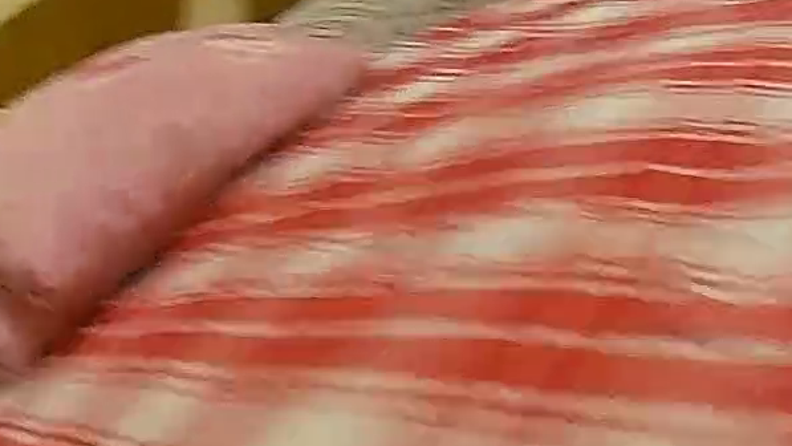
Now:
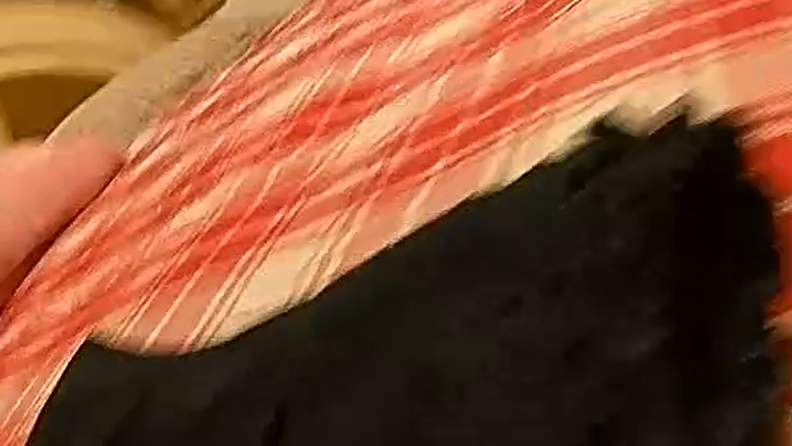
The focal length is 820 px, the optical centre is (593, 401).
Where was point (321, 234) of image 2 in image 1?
out of view
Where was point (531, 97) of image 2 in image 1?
out of view
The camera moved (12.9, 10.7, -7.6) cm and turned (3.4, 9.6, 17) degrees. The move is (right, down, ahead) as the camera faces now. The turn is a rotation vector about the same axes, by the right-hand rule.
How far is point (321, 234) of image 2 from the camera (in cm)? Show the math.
Match in image 1: out of view, so can't triangulate
Depth by eye ≈ 36.5 cm
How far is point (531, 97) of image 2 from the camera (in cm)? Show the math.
Match in image 1: out of view, so can't triangulate
Depth by eye ≈ 35.0 cm
